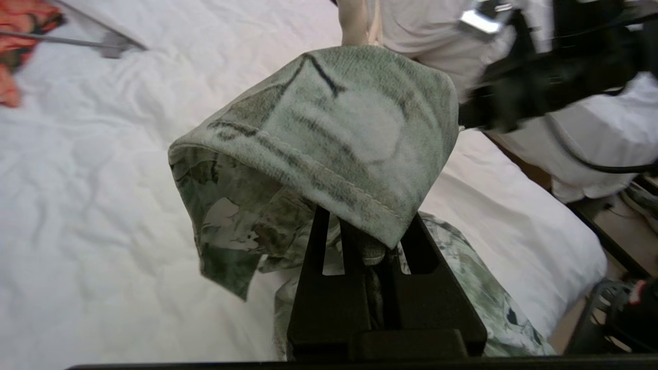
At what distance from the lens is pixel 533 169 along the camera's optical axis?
1157 mm

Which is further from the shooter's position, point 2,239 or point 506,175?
point 506,175

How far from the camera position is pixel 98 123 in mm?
544

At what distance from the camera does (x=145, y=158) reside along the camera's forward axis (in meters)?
0.53

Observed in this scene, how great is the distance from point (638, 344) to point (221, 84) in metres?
0.80

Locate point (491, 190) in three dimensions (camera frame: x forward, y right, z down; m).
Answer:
(0.582, 0.284, 0.000)

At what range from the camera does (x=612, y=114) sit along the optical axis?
0.92m

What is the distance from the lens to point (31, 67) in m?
0.57

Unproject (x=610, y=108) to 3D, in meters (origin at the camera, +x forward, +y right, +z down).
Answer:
(0.934, 0.799, -0.235)

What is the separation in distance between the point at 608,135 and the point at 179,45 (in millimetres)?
1135

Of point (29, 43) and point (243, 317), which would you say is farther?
point (29, 43)

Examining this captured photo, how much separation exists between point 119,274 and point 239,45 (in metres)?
0.52

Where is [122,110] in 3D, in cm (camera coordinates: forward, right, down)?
(56.3, -35.4, -13.7)

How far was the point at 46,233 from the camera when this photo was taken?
0.45 metres

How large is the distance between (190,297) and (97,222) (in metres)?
0.18

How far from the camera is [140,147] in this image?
0.53m

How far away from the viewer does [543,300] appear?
51.3cm

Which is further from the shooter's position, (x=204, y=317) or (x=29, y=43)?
(x=29, y=43)

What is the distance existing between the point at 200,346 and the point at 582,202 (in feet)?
4.35

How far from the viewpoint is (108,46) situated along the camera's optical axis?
0.63 meters
